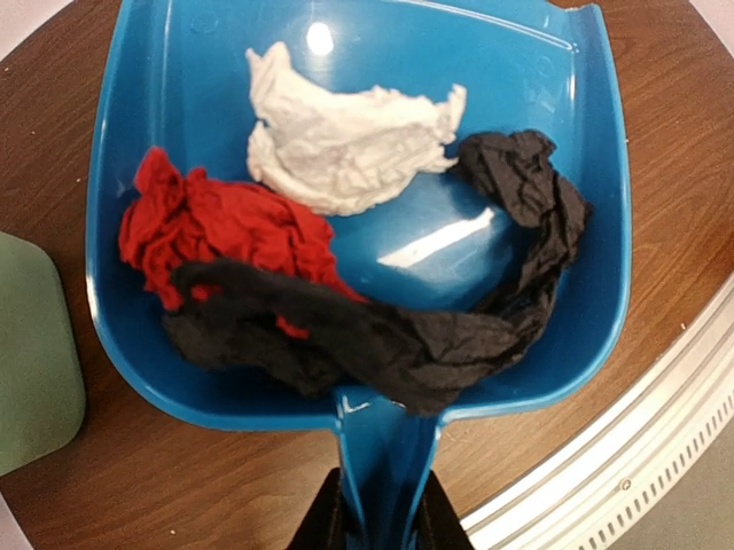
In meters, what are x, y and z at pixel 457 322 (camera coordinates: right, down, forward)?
(0.014, 0.006, 0.064)

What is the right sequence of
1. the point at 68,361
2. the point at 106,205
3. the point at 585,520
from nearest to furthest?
the point at 106,205 → the point at 68,361 → the point at 585,520

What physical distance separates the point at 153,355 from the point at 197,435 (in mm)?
234

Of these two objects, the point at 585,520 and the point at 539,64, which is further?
the point at 585,520

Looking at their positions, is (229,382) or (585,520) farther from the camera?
(585,520)

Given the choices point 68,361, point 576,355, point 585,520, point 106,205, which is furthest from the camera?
point 585,520

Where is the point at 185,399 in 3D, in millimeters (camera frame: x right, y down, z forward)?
(-35, 21, 63)

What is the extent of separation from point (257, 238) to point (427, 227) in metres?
0.036

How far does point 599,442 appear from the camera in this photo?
0.270 metres

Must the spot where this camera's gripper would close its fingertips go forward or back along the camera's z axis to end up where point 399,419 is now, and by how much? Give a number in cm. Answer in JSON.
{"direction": "back", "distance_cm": 1.9}

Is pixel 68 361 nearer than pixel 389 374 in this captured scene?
No

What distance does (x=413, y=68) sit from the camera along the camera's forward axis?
81 millimetres

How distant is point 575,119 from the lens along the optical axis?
0.089m

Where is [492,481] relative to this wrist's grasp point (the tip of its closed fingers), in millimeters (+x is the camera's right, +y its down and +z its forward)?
(88, 98, 171)

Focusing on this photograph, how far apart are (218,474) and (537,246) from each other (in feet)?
0.913

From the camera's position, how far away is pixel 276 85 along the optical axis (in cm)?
6.6

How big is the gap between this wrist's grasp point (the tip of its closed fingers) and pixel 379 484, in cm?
2.4

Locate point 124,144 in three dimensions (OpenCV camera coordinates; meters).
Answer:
(-0.051, -0.029, 0.063)

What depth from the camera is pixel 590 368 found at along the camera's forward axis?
7.4cm

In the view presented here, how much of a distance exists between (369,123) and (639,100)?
403 mm

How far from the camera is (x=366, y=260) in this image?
8.2 cm

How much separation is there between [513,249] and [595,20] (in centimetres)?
7.5

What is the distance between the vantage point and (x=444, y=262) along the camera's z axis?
8.4cm

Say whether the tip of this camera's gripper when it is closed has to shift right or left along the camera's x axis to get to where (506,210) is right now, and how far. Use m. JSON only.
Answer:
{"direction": "right", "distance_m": 0.026}

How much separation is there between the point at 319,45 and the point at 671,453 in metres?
0.411

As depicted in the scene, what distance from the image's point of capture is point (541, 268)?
7.9 centimetres

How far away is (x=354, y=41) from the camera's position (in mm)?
78
